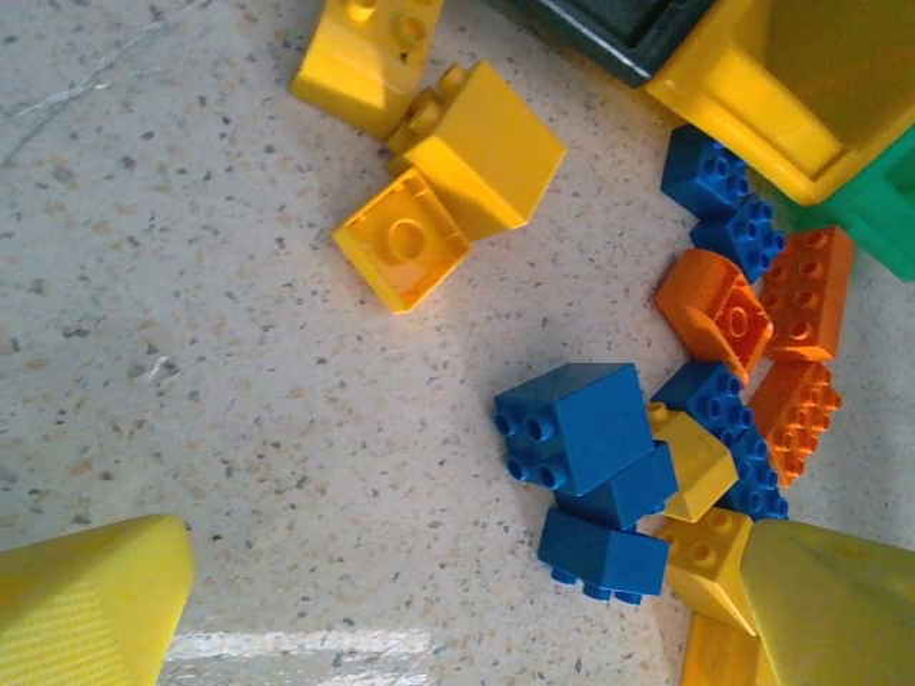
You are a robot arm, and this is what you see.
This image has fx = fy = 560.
**After exchanging the two side halves of this picture, would the right half contain the blue lego at (706,182)?**
no

**Is the sign of range_to(the yellow lego at (483,150)) minus range_to(the blue lego at (706,182)) negative or positive?**
negative

**Would the test x > width / 2 evaluate to true for the yellow plastic bin at (769,77)?**
yes

**If the two objects were actually the same size, which would look smaller in the image, the blue lego at (706,182) or the yellow lego at (483,150)?**
the blue lego

**Which should a helper touch first if told to work through the objects from right to left in this photo, the yellow lego at (483,150) or the blue lego at (706,182)?**
the blue lego

